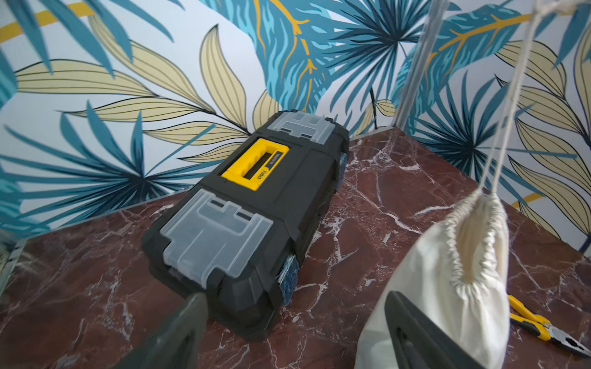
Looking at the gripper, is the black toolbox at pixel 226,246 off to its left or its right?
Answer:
Left
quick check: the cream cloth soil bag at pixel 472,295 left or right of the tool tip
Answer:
Right
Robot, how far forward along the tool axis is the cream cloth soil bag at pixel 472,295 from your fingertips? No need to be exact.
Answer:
3 centimeters
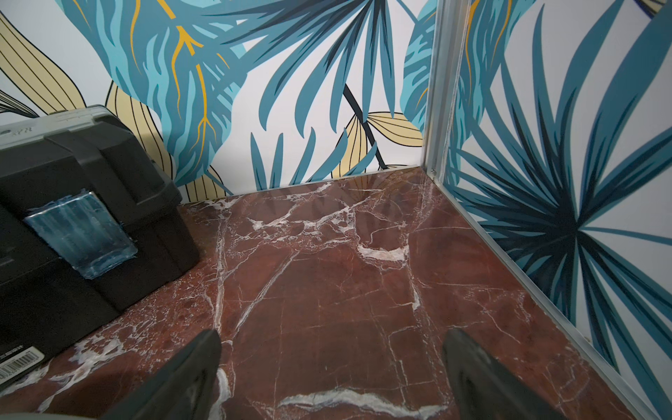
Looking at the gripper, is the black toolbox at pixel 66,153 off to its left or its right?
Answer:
Left
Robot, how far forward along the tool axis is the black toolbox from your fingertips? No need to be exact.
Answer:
14 centimeters
